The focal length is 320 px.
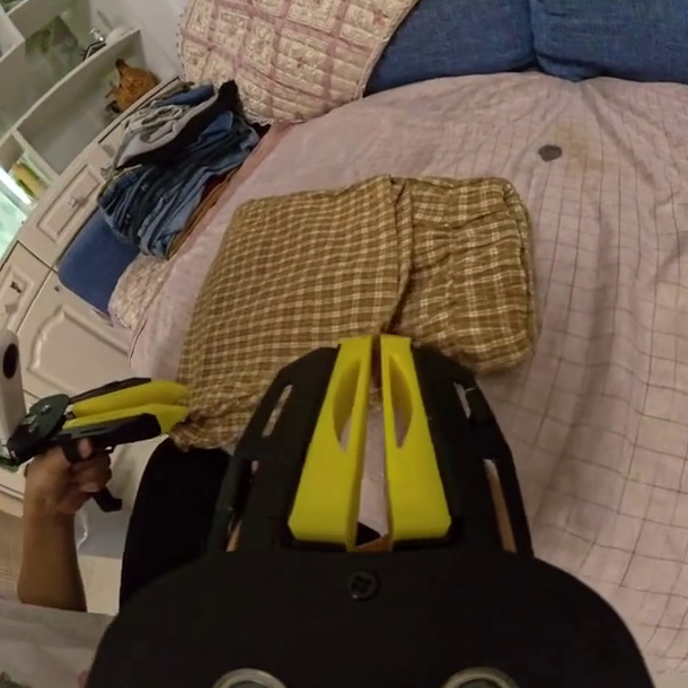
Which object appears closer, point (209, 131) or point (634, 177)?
point (634, 177)

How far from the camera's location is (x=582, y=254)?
185 millimetres

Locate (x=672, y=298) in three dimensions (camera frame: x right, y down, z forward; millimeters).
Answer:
(215, -31, 135)

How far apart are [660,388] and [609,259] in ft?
0.332

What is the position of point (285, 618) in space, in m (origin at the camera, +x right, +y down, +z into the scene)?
(-0.011, 0.045, 0.040)

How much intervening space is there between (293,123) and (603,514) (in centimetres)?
88.2

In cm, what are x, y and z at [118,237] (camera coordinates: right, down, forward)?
(-57.9, -26.4, 67.8)

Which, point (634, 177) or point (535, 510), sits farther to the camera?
point (634, 177)

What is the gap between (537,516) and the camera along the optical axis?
0.134 metres

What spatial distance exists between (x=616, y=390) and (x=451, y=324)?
0.108 meters

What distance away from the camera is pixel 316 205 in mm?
307

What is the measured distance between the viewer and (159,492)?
0.302 m

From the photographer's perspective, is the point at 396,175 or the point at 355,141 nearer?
the point at 396,175

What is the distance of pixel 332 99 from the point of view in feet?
1.861

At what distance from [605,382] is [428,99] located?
515 millimetres

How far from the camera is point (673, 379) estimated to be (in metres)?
0.119

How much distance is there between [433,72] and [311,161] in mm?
276

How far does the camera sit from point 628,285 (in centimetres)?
15.6

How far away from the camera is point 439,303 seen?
0.189 metres

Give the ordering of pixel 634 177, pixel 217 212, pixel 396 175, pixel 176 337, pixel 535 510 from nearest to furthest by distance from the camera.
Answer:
pixel 535 510
pixel 634 177
pixel 396 175
pixel 176 337
pixel 217 212

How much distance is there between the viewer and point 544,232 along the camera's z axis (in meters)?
0.210

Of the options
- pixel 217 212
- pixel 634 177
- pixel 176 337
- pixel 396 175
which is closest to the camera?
pixel 634 177

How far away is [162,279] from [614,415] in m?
0.738
